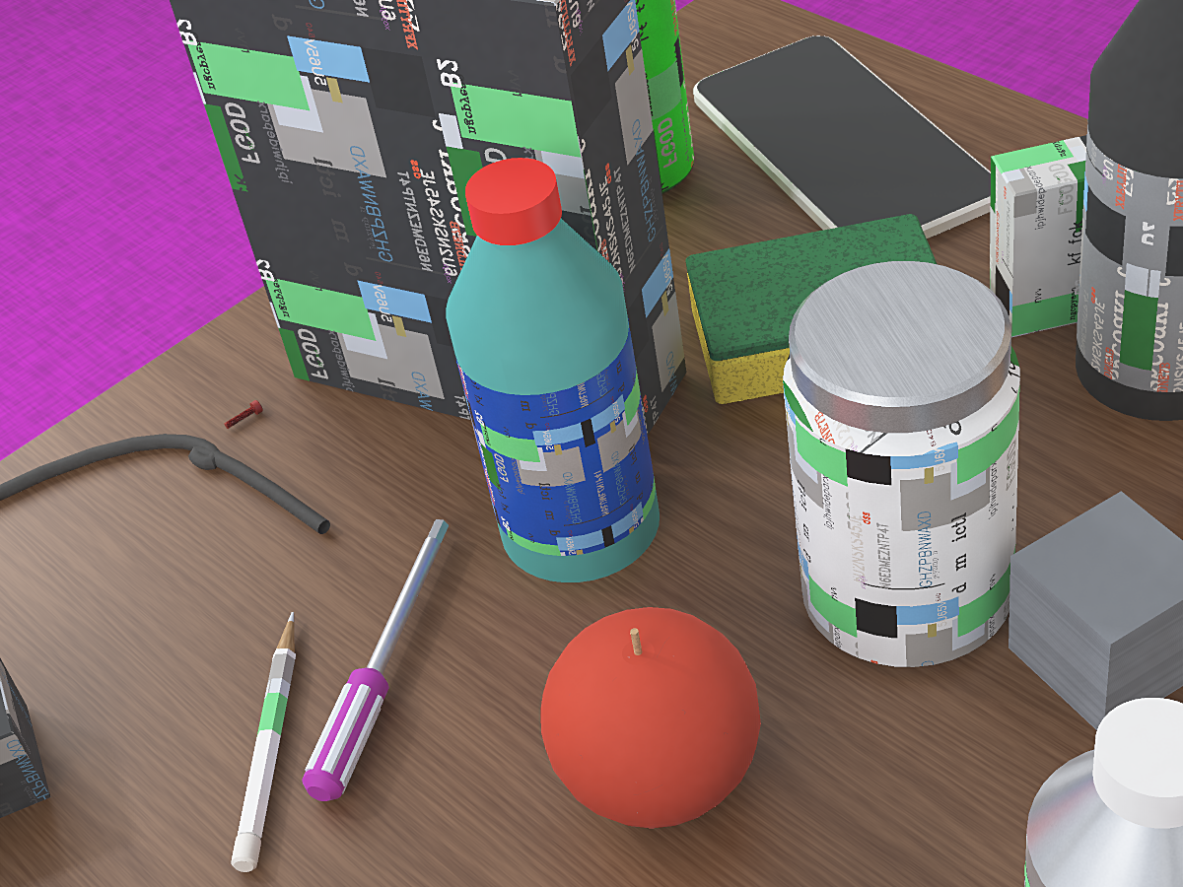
Seen from the camera, the screwdriver at (365, 691) lies at a depth of 66.1 cm.
In this image, the depth of the cube at (1101, 608) is roughly 60.1 cm.
Comparing pixel (686, 645) and pixel (223, 179), the more distant object is pixel (223, 179).
Measured from the camera, pixel (529, 381) is 63.4 cm away.
In this image, the depth of the bottle at (550, 382) is roughly 63.5 cm.
The distance from the camera to pixel (550, 307) is 62.3 cm.
Along the camera's viewing axis, pixel (1038, 780) is 61.4 cm out.
